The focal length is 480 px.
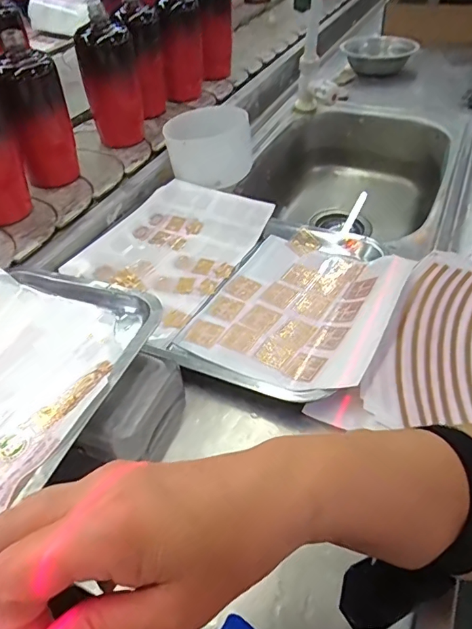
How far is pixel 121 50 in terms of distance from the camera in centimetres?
70.3

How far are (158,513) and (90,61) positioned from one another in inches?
28.24

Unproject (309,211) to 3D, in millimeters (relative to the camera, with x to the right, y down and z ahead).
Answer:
(147, -206, 958)

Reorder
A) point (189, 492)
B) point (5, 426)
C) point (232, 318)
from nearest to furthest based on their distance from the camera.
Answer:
point (189, 492)
point (5, 426)
point (232, 318)

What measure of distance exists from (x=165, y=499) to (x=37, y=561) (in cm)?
4.8

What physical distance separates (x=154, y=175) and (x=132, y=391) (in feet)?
1.356

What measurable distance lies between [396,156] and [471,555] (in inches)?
34.95

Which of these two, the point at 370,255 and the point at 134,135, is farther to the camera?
the point at 134,135

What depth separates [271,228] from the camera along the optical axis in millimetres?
623

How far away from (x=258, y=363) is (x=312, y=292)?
124 millimetres

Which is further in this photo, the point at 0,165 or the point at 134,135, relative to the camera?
the point at 134,135

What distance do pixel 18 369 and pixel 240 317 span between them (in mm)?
224

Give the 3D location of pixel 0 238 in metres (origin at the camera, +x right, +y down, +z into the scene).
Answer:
(-0.298, -0.096, 0.606)

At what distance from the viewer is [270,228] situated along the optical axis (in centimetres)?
62.3

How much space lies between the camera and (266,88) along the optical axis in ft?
3.375

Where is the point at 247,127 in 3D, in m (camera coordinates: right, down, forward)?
(0.016, -0.263, 0.675)

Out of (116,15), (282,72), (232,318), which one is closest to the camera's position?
(232,318)

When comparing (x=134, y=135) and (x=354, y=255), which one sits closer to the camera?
(x=354, y=255)

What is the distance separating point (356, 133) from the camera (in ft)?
3.298

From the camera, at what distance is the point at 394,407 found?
409mm

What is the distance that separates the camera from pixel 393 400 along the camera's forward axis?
0.415 m

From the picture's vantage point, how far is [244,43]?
130.6cm

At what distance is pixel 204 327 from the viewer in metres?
0.509
